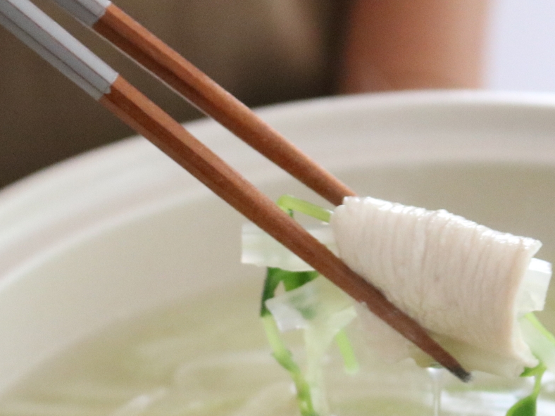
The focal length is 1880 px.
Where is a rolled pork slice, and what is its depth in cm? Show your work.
Pixel: (446, 275)
Edges: (336, 208), (533, 357)
Size in the image = √((533 - 336)² + (357 - 208)²) = 247 px
Real size ≈ 4.9 cm
Depth = focal length × real size / size in the image = 1880 × 4.9 / 247 = 37.3 cm
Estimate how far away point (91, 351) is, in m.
0.49
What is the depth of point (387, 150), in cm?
49.6
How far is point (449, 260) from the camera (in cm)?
37.0
